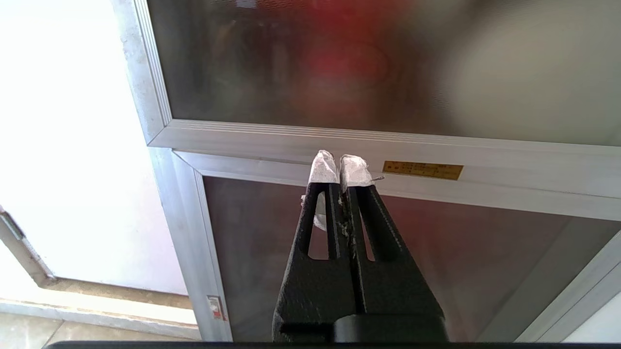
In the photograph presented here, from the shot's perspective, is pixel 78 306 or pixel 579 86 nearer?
pixel 579 86

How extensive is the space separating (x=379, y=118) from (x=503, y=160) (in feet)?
0.481

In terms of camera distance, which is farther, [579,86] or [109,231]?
[109,231]

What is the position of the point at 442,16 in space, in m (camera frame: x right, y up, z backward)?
(0.123, 0.148, -0.288)

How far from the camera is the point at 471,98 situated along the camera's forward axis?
1.071ft

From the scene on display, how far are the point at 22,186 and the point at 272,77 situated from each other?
83.9 cm

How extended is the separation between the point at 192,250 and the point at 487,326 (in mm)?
535

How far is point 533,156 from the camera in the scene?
0.342 meters

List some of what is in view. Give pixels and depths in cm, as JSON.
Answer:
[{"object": "orange label", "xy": [421, 169], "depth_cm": 36.3}]

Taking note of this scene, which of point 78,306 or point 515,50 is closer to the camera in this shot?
point 515,50

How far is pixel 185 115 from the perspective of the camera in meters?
0.370

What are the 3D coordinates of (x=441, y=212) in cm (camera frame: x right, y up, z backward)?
(16.9, -4.7, -40.1)

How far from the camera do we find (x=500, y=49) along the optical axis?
298 millimetres

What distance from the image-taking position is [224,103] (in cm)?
35.8

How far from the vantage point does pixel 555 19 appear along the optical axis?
0.281 meters

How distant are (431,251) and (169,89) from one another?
1.330ft

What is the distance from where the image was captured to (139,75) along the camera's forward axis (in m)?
0.331

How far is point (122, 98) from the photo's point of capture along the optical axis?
59.8 centimetres
